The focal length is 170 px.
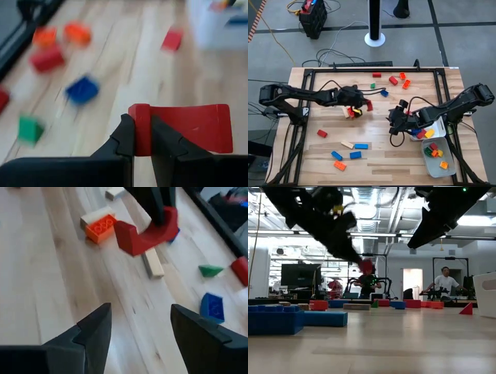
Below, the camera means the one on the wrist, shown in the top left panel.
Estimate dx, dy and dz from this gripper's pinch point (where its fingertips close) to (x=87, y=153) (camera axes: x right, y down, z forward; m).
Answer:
(-0.060, 0.062, 0.116)

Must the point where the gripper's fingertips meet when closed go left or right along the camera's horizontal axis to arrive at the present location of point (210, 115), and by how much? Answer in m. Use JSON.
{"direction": "right", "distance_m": 0.049}

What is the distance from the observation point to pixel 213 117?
0.11 meters

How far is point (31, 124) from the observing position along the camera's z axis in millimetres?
232

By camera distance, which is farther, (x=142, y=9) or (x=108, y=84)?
(x=142, y=9)

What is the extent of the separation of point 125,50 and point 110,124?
16.6 cm

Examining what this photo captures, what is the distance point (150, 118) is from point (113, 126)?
155 millimetres

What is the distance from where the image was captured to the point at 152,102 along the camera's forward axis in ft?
0.87

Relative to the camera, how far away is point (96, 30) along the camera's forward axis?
0.40 m

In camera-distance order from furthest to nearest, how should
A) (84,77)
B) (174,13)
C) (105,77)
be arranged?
(174,13), (105,77), (84,77)

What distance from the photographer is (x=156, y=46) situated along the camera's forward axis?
34.5cm

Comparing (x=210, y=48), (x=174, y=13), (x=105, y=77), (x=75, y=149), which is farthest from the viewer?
(x=174, y=13)

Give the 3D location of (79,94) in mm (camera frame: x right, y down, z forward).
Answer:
(-68, 2, 260)

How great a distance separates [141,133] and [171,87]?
0.666 feet

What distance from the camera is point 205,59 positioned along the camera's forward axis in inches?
12.26

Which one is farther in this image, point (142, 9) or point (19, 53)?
point (142, 9)

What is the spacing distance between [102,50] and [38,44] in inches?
5.46

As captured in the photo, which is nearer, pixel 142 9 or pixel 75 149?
pixel 75 149

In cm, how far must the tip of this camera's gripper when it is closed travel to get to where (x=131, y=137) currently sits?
3.5

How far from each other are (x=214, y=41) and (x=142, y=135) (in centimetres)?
29.6

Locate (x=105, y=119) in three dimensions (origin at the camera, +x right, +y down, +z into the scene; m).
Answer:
(-0.028, 0.040, 0.254)

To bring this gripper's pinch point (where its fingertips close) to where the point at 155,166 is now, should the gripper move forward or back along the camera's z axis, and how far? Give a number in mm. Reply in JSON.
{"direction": "back", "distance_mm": 22}

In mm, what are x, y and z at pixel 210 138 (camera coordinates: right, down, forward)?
(56, 29, 107)

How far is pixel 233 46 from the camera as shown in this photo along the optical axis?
12.41 inches

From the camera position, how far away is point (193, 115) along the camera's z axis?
0.12 meters

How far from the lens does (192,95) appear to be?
0.27 metres

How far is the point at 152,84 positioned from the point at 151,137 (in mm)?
203
